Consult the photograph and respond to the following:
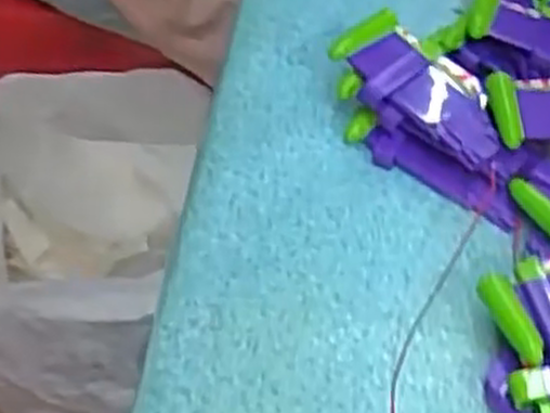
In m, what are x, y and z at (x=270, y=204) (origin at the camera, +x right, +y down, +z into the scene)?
(-0.001, -0.001, 0.378)

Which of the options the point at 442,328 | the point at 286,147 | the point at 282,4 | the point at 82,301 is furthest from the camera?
the point at 82,301

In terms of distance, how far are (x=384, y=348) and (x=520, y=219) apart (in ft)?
0.267

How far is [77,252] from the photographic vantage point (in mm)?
832

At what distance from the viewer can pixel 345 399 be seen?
12.93 inches

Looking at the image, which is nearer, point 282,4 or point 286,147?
point 286,147

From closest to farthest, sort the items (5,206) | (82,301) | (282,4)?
(282,4) < (82,301) < (5,206)

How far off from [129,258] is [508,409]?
0.521 m

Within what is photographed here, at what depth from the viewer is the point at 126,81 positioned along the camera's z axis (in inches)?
34.19

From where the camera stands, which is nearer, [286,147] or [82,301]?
[286,147]

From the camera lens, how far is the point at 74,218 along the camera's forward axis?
0.837 meters

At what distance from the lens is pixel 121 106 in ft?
2.900

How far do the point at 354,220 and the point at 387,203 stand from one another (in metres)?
0.016

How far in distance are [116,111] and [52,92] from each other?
0.060m

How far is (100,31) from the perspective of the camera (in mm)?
846

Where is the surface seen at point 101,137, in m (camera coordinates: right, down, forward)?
(-0.167, -0.070, 0.906)

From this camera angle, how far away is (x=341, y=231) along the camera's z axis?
0.368m

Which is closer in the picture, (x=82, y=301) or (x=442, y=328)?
(x=442, y=328)

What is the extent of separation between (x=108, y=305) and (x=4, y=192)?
0.612ft

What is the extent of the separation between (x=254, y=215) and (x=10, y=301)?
0.413 meters

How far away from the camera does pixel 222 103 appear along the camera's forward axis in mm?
410

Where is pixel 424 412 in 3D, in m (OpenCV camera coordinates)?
(0.056, 0.076, 0.320)

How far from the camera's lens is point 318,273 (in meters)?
0.358
